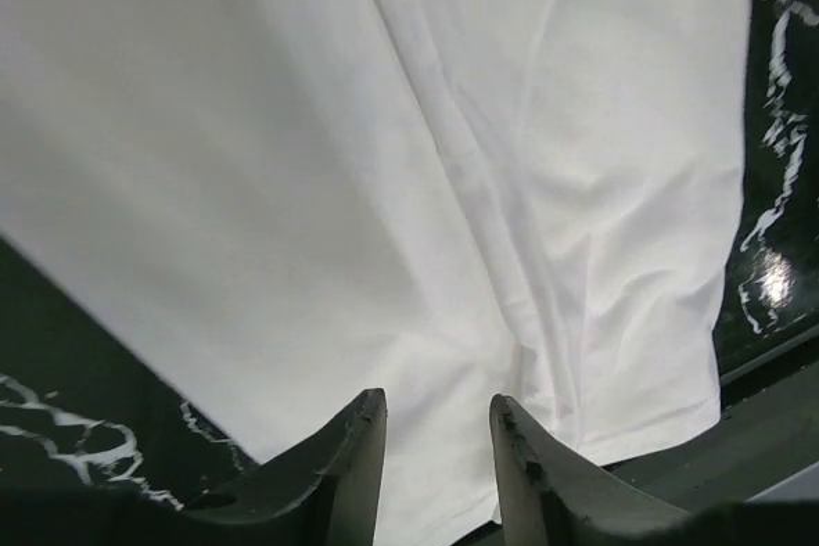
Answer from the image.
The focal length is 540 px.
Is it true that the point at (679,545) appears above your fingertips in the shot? no
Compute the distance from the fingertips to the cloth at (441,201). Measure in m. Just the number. 0.071
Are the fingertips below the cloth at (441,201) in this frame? yes
